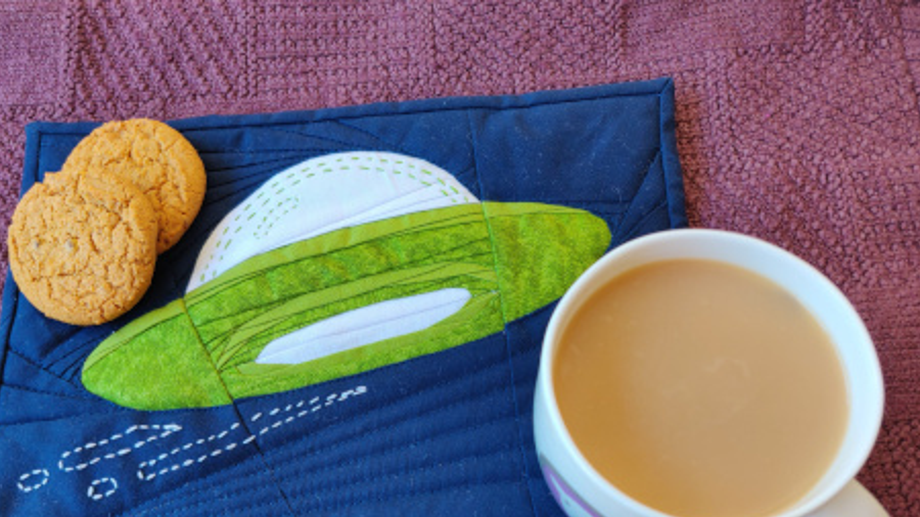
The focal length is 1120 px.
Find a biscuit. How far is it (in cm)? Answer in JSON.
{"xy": [82, 246], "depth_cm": 39.2}
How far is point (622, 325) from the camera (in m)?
0.332
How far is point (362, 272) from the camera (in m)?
0.403
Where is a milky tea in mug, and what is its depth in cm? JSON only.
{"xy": [702, 391], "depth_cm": 32.3}
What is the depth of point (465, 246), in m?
0.403
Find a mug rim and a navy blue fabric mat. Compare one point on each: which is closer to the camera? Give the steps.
Mug rim: pixel (845, 444), depth ~ 31.8 cm
Navy blue fabric mat: pixel (348, 448), depth ~ 38.8 cm
Compare the depths: 31.8 < 38.8
Answer: mug rim
